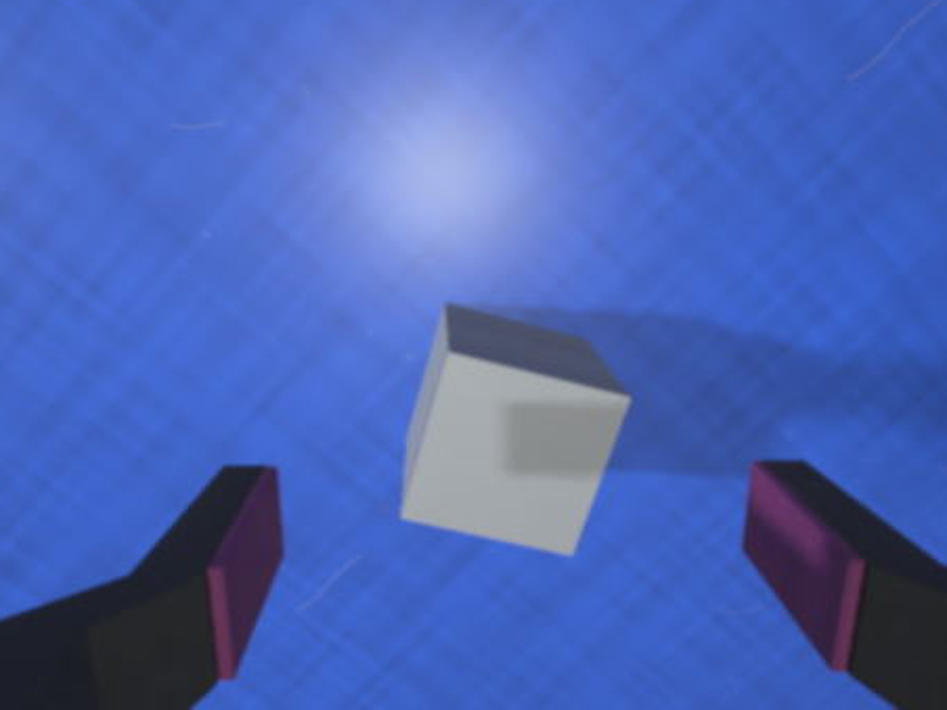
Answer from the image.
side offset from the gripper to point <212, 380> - Left 6.9 cm.
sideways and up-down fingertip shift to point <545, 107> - Right 1.3 cm, then up 6.2 cm.
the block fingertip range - 2.9 cm.
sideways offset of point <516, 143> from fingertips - Right 0.6 cm.
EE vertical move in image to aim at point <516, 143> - Up.
